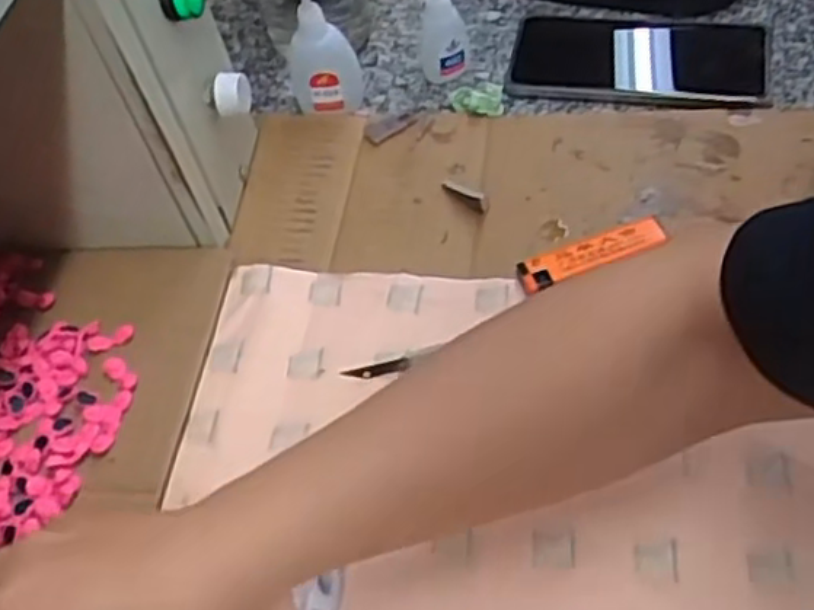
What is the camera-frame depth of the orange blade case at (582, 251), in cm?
51.2
